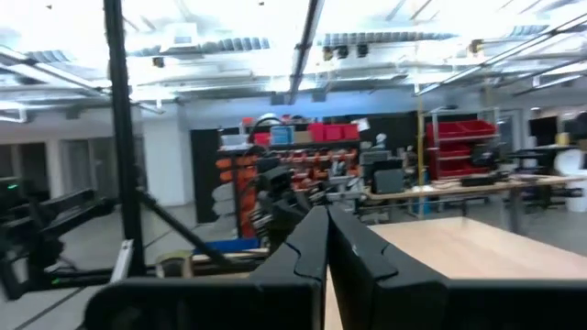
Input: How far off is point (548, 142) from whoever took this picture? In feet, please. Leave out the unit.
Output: 15.3
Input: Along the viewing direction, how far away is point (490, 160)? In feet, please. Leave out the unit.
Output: 14.7
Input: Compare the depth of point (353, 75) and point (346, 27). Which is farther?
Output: point (353, 75)
